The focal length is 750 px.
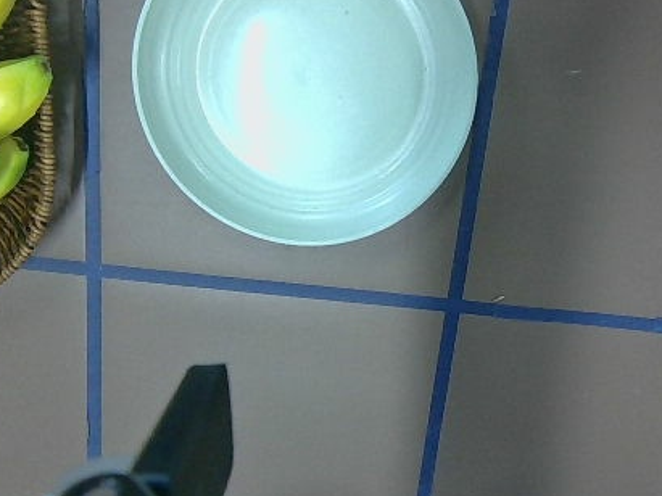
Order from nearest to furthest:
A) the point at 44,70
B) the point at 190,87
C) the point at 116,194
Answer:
the point at 44,70 → the point at 190,87 → the point at 116,194

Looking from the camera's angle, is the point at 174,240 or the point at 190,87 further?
the point at 174,240

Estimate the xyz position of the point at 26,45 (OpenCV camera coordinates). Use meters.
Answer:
(-0.169, -0.113, 0.431)

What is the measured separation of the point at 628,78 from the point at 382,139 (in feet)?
0.503

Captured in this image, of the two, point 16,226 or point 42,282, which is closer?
point 16,226

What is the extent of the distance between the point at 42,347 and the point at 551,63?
0.384m

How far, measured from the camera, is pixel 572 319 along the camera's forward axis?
0.499m

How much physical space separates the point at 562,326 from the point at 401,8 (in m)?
0.236

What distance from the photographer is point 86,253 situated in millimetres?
508

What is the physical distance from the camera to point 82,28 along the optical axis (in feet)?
1.482

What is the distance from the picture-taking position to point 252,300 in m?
0.512

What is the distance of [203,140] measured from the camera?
459 mm

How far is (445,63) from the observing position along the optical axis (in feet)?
1.404

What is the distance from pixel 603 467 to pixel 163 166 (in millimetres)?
373

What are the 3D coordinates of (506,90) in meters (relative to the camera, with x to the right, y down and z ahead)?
(0.106, -0.095, 0.444)

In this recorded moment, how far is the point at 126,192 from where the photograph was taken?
1.605ft

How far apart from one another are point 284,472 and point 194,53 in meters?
0.304

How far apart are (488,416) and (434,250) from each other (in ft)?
0.435

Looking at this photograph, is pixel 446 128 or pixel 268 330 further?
pixel 268 330

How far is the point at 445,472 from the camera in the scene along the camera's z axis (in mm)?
554

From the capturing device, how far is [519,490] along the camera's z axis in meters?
0.555

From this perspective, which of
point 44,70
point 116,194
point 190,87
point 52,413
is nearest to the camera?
point 44,70

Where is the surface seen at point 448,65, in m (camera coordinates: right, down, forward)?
(0.068, -0.106, 0.427)
